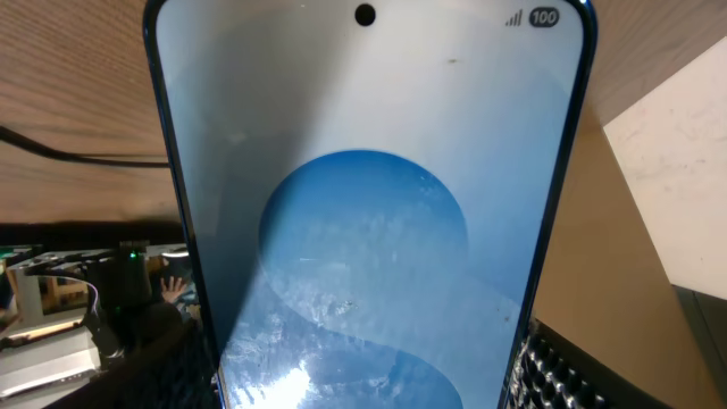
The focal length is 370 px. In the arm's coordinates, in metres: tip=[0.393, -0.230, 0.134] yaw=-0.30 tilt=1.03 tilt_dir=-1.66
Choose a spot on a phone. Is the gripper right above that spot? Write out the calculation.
Phone: at (369, 117)
Where the gripper would land: (362, 335)
Error right in the image: about 0.015 m
Error up in the image: about 0.036 m
Image right, in the arm's axes = (cos(yaw), sin(yaw)) = (cos(-0.30), sin(-0.30)) = (0.955, -0.296)
Image up, in the arm's axes = (-sin(yaw), cos(yaw)) = (0.296, 0.955)
Move = error right * image right + error up * image up = 0.015 * (0.955, -0.296) + 0.036 * (0.296, 0.955) = (0.025, 0.030) m
New position = tip + move = (0.393, -0.230) + (0.025, 0.030) = (0.418, -0.200) m
Distance to move = sqrt(0.025^2 + 0.030^2) = 0.039 m
Lined up (within 0.02 m)? 0.039 >= 0.02, so no
